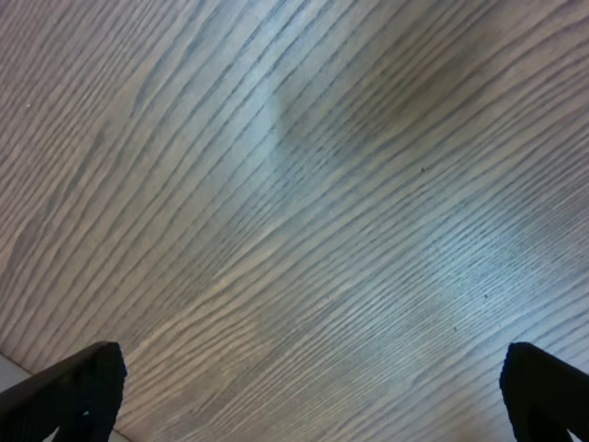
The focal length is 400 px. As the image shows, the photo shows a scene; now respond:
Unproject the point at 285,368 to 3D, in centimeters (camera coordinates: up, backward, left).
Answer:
(-11.8, -31.7, 0.7)

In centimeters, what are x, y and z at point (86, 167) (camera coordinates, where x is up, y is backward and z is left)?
(3.5, -26.6, 13.7)

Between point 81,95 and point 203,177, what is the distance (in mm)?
88

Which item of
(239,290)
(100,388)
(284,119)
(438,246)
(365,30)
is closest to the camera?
(100,388)

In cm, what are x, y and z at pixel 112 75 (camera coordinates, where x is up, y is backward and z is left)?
(8.7, -24.0, 10.9)

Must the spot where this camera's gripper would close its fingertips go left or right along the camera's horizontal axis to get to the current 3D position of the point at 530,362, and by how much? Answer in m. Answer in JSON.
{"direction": "right", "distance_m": 0.047}

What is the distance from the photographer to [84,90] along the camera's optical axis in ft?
0.81

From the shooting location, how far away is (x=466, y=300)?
0.900ft

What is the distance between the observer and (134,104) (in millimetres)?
245

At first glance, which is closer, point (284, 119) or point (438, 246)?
point (284, 119)

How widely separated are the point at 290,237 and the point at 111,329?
0.554 feet

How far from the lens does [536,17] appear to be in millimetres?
203

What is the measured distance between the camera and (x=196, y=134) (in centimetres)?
24.9

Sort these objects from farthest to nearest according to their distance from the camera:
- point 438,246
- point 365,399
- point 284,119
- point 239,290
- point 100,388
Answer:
point 365,399 → point 239,290 → point 438,246 → point 284,119 → point 100,388

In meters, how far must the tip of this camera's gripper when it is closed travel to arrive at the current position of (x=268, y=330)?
0.22

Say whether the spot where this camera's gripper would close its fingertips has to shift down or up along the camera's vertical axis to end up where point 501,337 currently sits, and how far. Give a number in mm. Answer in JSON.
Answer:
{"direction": "down", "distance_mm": 50}

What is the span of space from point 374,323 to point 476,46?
0.630 ft

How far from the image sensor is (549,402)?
0.246ft

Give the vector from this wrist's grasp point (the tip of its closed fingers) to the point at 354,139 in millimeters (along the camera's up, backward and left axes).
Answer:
(84, -144, -33)

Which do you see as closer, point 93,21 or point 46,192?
point 93,21

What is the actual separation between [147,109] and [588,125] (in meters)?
0.26

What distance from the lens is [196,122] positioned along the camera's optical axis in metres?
0.24

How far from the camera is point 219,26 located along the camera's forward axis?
0.22 m

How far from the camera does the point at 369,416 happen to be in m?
0.33

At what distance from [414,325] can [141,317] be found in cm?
20.7

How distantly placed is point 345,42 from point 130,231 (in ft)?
0.62
